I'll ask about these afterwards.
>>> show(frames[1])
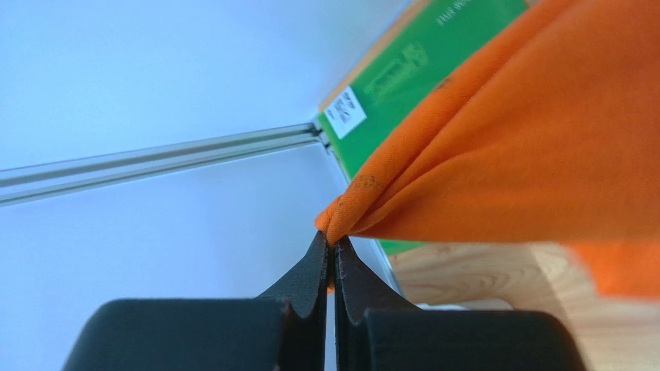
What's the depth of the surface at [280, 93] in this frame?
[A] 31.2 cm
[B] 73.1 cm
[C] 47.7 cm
[C]
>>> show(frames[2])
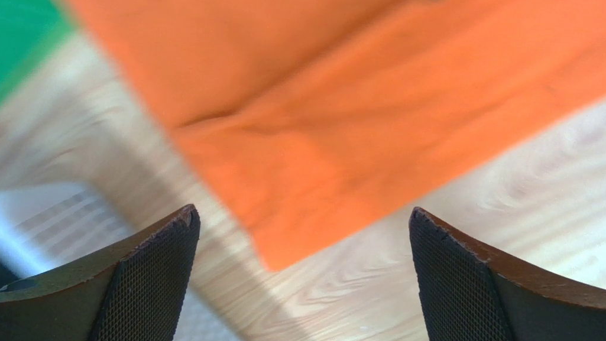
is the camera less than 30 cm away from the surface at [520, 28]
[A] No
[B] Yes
[B]
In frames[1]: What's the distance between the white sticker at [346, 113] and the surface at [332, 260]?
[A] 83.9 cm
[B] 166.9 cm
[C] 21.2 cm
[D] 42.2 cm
[D]
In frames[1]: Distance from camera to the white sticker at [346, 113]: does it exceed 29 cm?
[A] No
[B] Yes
[B]
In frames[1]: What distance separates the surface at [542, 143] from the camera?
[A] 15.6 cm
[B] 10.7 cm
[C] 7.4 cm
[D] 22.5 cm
[A]
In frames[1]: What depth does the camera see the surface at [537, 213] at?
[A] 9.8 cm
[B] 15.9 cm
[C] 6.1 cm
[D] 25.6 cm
[B]
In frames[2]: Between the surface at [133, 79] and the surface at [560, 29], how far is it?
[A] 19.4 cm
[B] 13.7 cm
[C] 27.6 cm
[C]
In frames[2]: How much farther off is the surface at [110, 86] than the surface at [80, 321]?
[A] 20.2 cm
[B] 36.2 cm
[A]
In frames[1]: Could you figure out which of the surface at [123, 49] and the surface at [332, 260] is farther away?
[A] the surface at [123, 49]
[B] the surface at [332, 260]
[A]
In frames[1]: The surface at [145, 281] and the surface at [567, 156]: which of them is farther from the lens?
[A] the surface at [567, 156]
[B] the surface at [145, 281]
[B]
